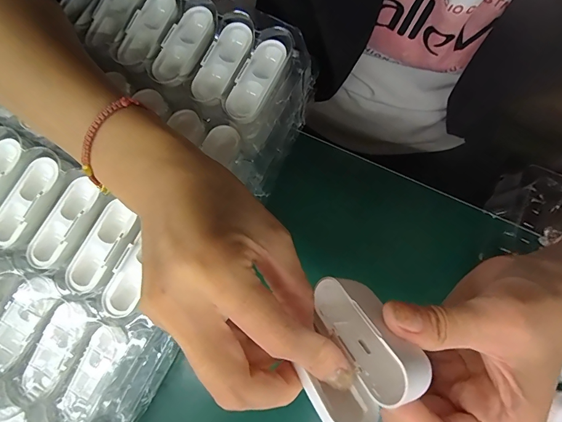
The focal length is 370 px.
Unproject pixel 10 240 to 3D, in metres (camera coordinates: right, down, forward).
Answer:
(-0.178, 0.019, 0.242)

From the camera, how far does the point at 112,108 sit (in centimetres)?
19.0

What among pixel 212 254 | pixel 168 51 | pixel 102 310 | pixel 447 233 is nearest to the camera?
pixel 212 254

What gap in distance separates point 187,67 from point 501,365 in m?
0.267

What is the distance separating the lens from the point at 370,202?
34.6 cm

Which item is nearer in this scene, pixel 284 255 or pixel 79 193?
pixel 284 255

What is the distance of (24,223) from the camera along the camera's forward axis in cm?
24.1

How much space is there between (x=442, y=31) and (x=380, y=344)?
218mm

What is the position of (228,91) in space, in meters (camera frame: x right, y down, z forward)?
(-0.038, -0.086, 0.265)

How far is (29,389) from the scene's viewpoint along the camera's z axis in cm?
23.8

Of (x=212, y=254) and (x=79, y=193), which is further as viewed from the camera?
(x=79, y=193)

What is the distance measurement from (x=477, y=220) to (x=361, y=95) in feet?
0.559

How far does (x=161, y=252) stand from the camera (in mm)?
149

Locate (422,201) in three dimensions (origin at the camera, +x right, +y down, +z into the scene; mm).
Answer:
(130, -9, 336)

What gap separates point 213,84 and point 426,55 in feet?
0.559

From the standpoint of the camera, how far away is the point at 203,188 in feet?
0.542

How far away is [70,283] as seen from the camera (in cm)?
23.7

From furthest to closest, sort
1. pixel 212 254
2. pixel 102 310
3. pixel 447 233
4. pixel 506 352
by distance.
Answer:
pixel 447 233 → pixel 102 310 → pixel 506 352 → pixel 212 254

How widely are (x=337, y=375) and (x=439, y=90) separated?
1.060 ft

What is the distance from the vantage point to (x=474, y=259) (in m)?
0.312

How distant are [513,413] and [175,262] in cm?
16.0

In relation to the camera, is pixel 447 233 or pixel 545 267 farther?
pixel 447 233

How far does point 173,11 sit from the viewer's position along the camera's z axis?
0.280m
